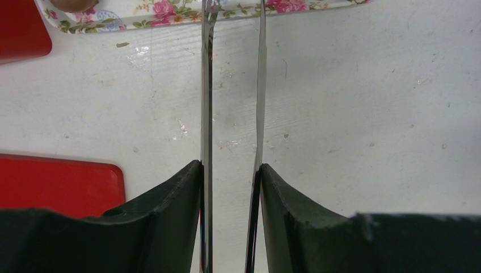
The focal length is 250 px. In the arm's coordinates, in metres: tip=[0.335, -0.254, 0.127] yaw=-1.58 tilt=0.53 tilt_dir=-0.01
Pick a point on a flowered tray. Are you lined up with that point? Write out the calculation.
Flowered tray: at (115, 14)
Spot straight below the gripper: (235, 117)
Gap right in the image: about -0.108 m
Gap up in the image: about 0.097 m
Image right, in the arm's axes = (cos(yaw), sin(yaw)) = (cos(-1.58), sin(-1.58)) = (-0.009, -1.000)
Image up, in the arm's axes = (-sin(yaw), cos(yaw)) = (1.000, -0.009)
Move = gap right * image right + gap up * image up = -0.108 * (-0.009, -1.000) + 0.097 * (1.000, -0.009) = (0.098, 0.107) m
Goal = tip + move = (0.335, -0.254) + (0.098, 0.107) = (0.433, -0.147) m
Length of the move = sqrt(0.098^2 + 0.107^2) = 0.145 m
Lined up (within 0.02 m)? 0.145 >= 0.02, so no
